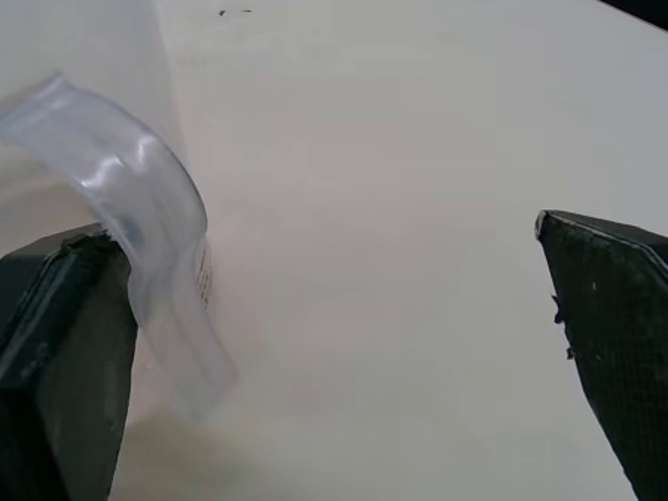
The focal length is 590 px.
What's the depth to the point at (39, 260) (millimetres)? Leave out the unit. 69
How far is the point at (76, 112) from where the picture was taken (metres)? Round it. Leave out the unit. 0.08
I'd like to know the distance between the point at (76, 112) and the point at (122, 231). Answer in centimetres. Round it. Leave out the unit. 2
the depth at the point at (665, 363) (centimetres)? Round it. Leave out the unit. 7
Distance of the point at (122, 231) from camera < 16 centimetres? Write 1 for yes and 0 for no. 1
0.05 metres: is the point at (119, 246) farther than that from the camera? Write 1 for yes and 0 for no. 1
